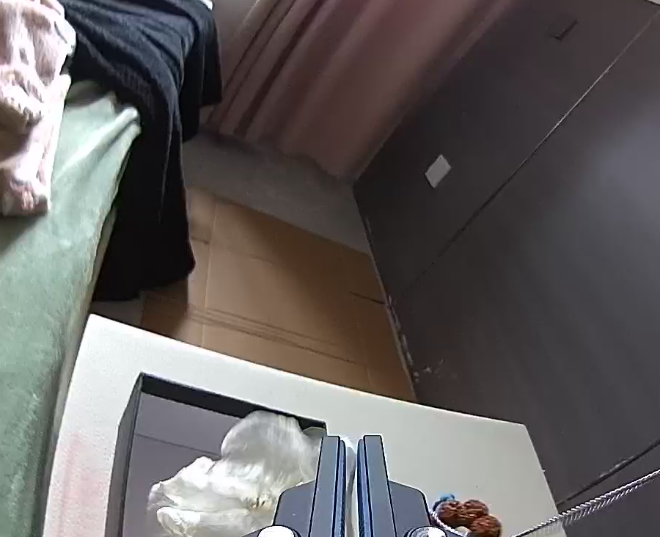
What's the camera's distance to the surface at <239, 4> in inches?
Approximately 49.7 in

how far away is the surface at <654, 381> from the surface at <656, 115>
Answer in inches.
Approximately 21.7 in

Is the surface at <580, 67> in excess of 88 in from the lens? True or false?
False

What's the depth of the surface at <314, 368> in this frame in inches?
Approximately 38.4 in

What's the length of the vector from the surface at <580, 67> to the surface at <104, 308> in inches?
Approximately 48.3 in

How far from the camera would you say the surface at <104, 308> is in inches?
Approximately 30.7 in

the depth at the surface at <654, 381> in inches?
Approximately 23.2 in

